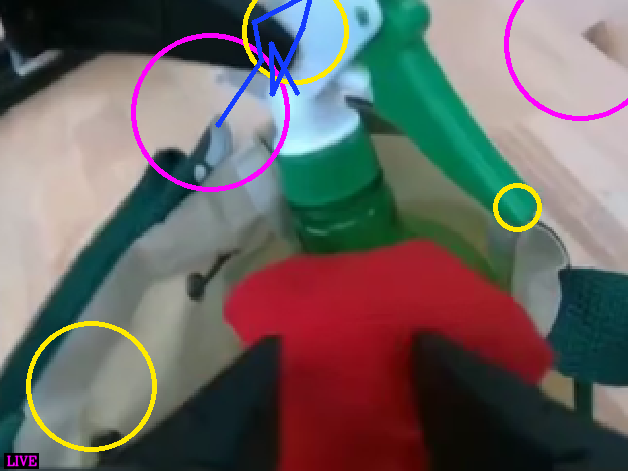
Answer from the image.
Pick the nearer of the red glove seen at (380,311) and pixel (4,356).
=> the red glove seen at (380,311)
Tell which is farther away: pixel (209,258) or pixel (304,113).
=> pixel (209,258)
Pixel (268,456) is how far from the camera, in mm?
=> 82 mm
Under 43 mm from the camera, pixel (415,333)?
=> no
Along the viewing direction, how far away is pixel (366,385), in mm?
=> 105 mm
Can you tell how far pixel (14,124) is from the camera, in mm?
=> 451 mm
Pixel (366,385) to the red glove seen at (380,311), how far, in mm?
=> 15 mm
